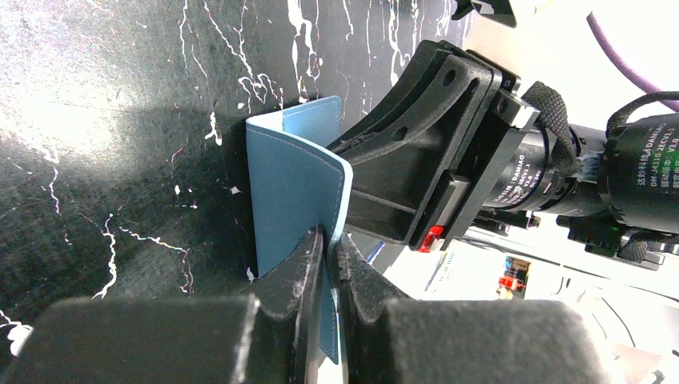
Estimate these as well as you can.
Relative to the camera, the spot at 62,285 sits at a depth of 11.7 cm.
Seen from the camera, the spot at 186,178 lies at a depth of 15.1 cm.
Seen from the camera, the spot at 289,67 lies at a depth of 19.1 cm.
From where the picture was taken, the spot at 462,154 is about 16.5 cm away.
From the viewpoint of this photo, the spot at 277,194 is 16.6 cm away.
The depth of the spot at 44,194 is 10.6 cm.
